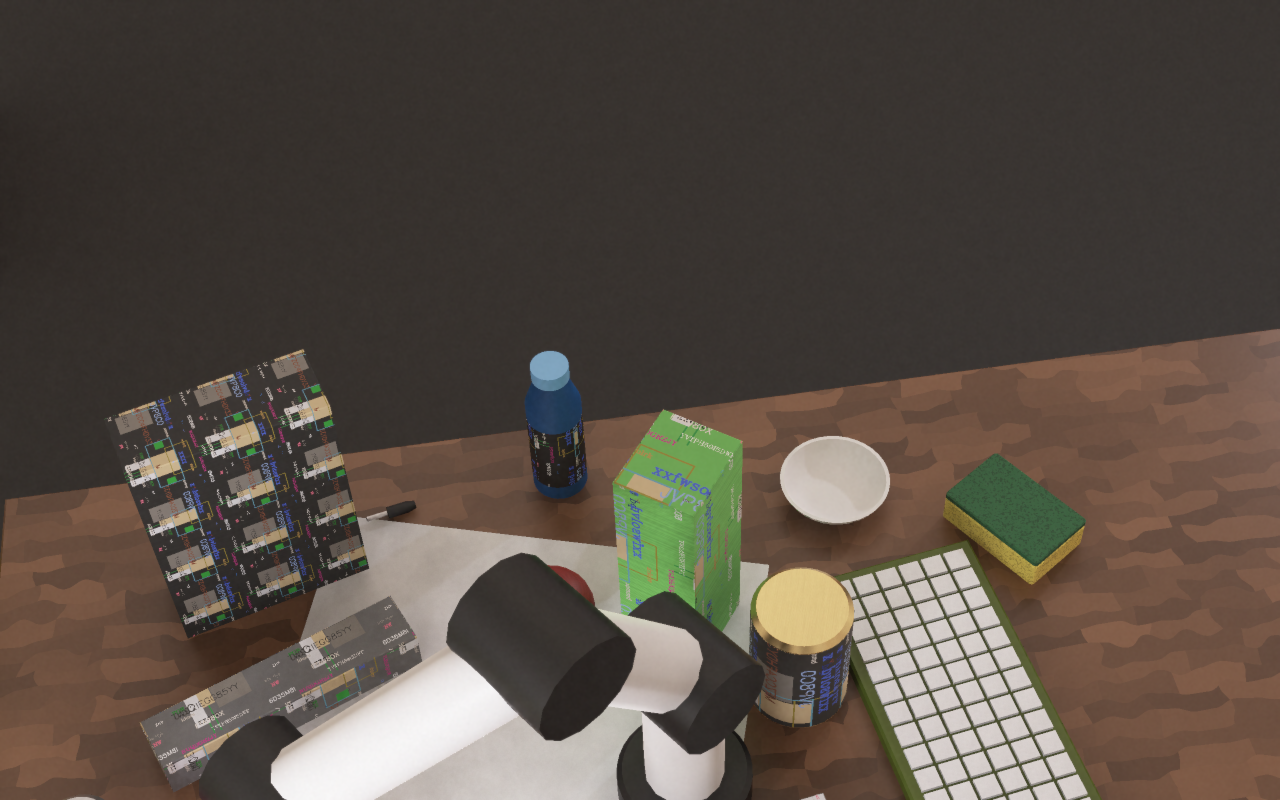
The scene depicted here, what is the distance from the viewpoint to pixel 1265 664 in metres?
1.44

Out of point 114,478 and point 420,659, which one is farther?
point 114,478

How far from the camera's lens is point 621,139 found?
2849 millimetres

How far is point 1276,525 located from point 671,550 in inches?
20.53

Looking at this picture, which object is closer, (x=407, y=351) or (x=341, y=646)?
(x=341, y=646)

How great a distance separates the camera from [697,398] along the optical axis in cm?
252.0

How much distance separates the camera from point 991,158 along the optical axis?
2.80 meters

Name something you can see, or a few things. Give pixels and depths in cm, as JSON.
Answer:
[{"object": "sponge", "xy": [1014, 518], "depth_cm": 149.2}, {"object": "box", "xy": [681, 518], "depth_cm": 129.8}]

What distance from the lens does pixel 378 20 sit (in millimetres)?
3046

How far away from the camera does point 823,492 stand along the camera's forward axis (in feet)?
5.08

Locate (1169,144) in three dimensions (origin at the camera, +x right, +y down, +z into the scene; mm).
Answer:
(783, -378, 2807)

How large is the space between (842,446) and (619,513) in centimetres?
29.4

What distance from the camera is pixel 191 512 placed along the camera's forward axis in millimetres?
1377

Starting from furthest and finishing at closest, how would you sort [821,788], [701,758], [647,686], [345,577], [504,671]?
1. [345,577]
2. [821,788]
3. [701,758]
4. [647,686]
5. [504,671]

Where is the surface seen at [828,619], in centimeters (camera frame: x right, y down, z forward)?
(13.3, 15.5, 134.3)

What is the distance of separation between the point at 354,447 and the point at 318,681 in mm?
1095

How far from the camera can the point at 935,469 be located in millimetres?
1565

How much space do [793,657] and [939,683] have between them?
0.471 feet
